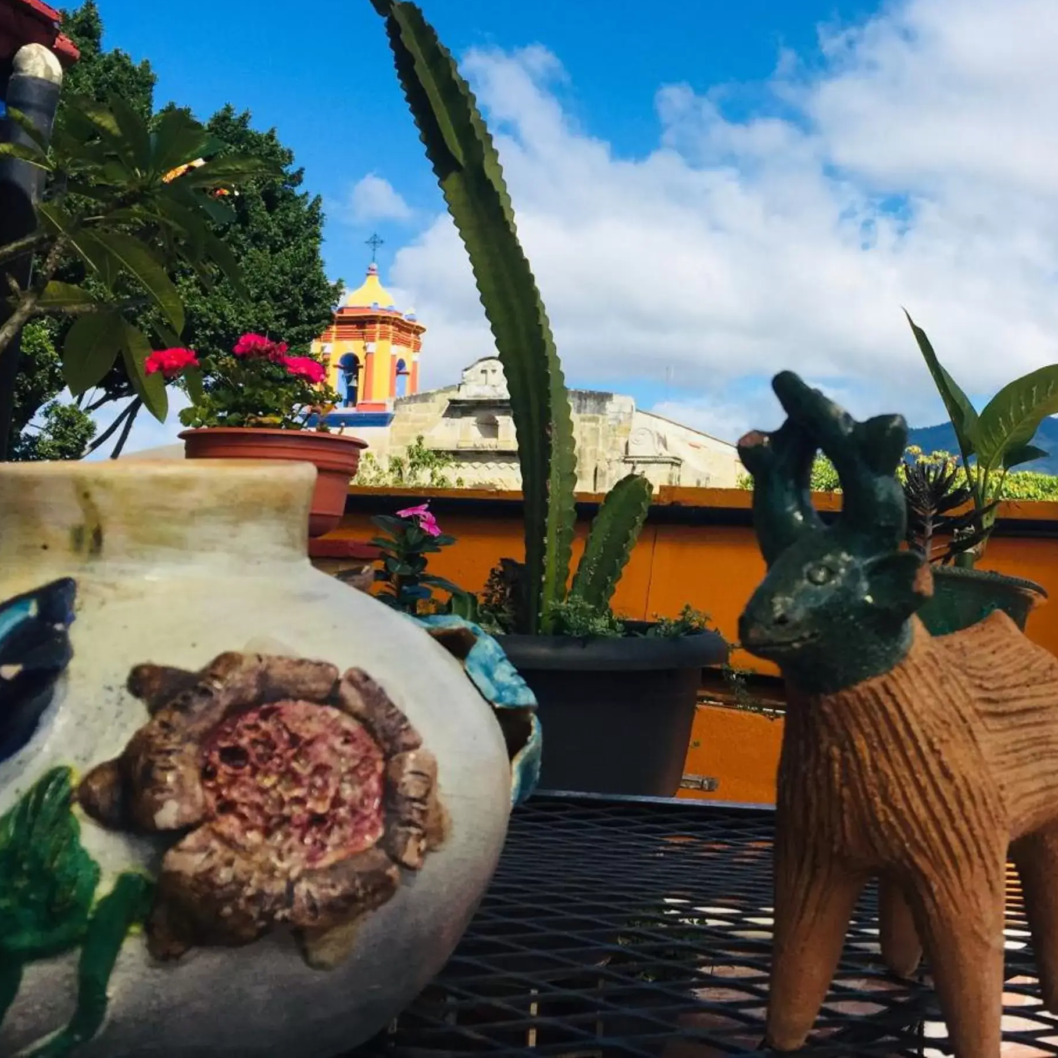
Question: Quick check: how far is the green plant leaf seen at [493, 286] from the potted plant seen at [538, 598]? Use a full sentence.
Answer: Between the green plant leaf seen at [493, 286] and the potted plant seen at [538, 598], the distance is 0.39 m.

Question: How far away does the potted plant seen at [538, 598] sit from the point where this was shot? Use a full sentence.
Answer: The estimated depth of the potted plant seen at [538, 598] from the camera is 1.99 m.

Question: So how far away from us is the green plant leaf seen at [493, 286] in this picture? Use a full sentence.
Answer: The range from the camera to the green plant leaf seen at [493, 286] is 1.99 m.

Question: I need to know which of the dark brown flower pot seen at [615, 706] and the surface at [260, 815] is farther from the camera. Use a full sentence.
Answer: Of the dark brown flower pot seen at [615, 706] and the surface at [260, 815], the one sitting further away is the dark brown flower pot seen at [615, 706].

Question: Depth-wise, the surface at [96, 218] or the surface at [280, 618]: which comes first? Use a full sentence.
Answer: Looking at the surface at [96, 218] and the surface at [280, 618], what sits nearer the lens is the surface at [280, 618].

Question: What's the distance to the surface at [958, 770] from the camera position? Use a full sentence.
Answer: The range from the camera to the surface at [958, 770] is 1.01 m.

Question: If you measured straight from the surface at [280, 618] to the dark brown flower pot seen at [615, 706] with a ruler, what would you get? Use a full sentence.
Answer: Going straight from the surface at [280, 618] to the dark brown flower pot seen at [615, 706] covers 0.92 m.

Question: How far are the surface at [958, 770] and the surface at [260, 815] from each other? Use a full sentence.
Answer: distance from the surface at [958, 770] to the surface at [260, 815] is roughly 0.42 m

